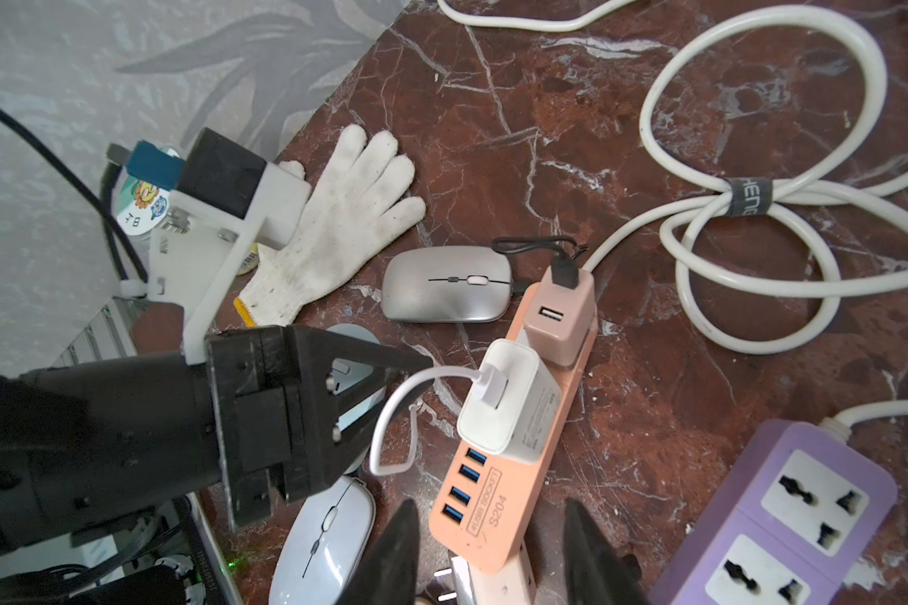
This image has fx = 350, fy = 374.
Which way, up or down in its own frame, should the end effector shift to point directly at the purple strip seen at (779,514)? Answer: To aim directly at the purple strip seen at (779,514), the end effector must shift, in its own frame, down.
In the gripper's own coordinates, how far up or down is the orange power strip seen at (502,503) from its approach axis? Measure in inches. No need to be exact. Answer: For the arm to point straight at the orange power strip seen at (502,503), its up/down shift in the end effector's frame is 3 in down.
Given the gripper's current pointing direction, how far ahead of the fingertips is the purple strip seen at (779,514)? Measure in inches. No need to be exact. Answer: Measured along the approach axis, the fingertips are short of the purple strip seen at (779,514) by 2 in.
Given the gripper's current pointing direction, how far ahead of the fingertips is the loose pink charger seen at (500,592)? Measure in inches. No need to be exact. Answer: Measured along the approach axis, the fingertips are short of the loose pink charger seen at (500,592) by 2 in.
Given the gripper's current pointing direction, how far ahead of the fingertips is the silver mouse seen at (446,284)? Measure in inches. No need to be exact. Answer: Measured along the approach axis, the fingertips are short of the silver mouse seen at (446,284) by 7 in.
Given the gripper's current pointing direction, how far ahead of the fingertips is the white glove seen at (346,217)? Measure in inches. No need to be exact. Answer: Measured along the approach axis, the fingertips are short of the white glove seen at (346,217) by 11 in.
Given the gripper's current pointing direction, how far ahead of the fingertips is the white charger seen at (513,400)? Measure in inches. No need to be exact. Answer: Measured along the approach axis, the fingertips are short of the white charger seen at (513,400) by 2 in.
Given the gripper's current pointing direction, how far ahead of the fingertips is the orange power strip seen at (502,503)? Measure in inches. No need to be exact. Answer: Measured along the approach axis, the fingertips are short of the orange power strip seen at (502,503) by 3 in.
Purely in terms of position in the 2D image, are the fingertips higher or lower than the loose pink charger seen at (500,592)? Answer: In the 2D image, the fingertips appear higher than the loose pink charger seen at (500,592).
